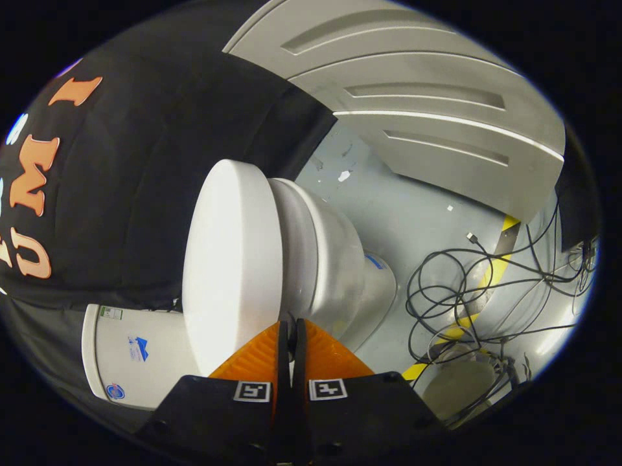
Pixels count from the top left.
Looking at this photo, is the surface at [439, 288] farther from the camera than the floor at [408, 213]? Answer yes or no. No.
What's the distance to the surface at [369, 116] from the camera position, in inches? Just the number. 11.2
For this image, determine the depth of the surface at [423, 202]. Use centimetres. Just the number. 51.1
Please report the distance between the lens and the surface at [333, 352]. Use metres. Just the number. 0.095
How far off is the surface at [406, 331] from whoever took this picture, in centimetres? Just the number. 44.0
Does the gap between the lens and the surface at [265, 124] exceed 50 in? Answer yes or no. No.
